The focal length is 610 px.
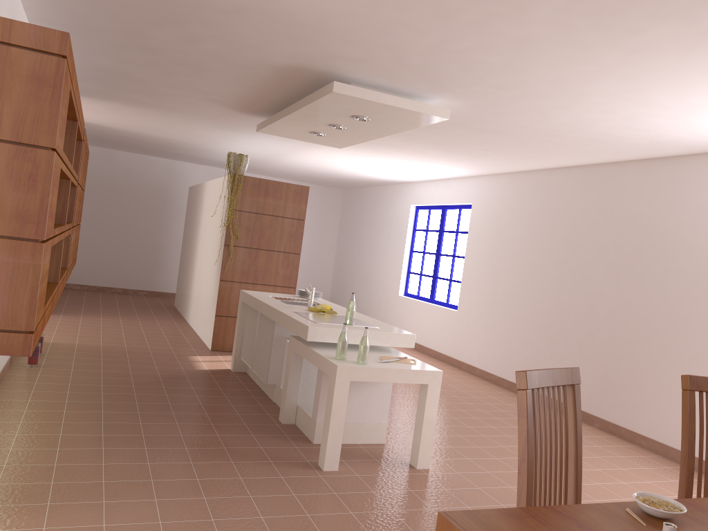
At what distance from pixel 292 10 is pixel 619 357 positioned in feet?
13.9

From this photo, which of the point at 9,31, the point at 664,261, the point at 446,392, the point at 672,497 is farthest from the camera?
the point at 446,392

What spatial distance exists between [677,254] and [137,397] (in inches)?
178

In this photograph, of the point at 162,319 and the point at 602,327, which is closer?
the point at 602,327

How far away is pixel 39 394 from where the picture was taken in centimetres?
446

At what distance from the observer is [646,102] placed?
12.6ft

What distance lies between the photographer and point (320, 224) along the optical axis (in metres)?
12.2

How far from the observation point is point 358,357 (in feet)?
12.6

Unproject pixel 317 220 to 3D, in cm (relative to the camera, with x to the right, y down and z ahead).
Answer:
(-74, -90, 1221)

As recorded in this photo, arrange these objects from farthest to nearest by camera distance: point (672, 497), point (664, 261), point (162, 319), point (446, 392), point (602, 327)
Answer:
point (162, 319), point (446, 392), point (602, 327), point (664, 261), point (672, 497)

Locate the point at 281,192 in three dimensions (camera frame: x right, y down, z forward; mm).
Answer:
(-831, -839, 7050)

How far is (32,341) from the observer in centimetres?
227

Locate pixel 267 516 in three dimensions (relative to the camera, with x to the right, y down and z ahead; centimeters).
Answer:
(-42, 123, 300)

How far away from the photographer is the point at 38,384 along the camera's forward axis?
471 cm

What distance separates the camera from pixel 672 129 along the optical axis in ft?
14.4

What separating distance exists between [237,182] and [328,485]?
4130mm

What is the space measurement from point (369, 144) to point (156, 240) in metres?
5.84

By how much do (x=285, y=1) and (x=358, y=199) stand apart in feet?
28.4

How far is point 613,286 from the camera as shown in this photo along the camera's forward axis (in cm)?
571

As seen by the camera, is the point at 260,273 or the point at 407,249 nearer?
the point at 260,273

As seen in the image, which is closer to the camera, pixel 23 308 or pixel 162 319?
pixel 23 308

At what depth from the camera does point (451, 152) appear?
650cm

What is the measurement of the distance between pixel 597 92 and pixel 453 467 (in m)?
2.56
